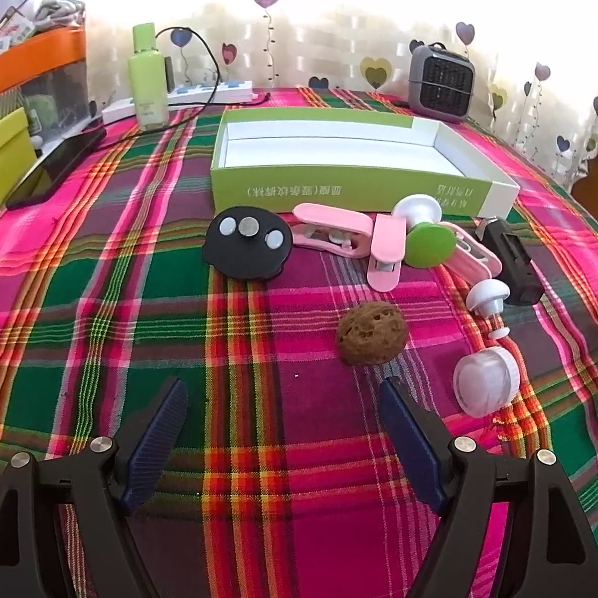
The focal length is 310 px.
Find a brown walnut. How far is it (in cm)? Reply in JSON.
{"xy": [372, 333], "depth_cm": 11.4}
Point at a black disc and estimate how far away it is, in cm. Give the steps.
Pixel: (247, 243)
Opposite edges: (231, 278), (263, 208)
Apparent span = sqrt((263 - 231)**2 + (278 - 208)**2) = 77 px
True span ~ 4.1 cm
Depth = focal length * true span / apparent span = 310 * 4.1 / 77 = 16.5 cm
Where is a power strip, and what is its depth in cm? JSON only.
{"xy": [207, 95], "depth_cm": 38.9}
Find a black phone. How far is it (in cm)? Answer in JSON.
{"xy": [54, 167], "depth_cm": 25.9}
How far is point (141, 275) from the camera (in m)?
0.16
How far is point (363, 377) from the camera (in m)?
0.12
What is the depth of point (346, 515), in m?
0.09
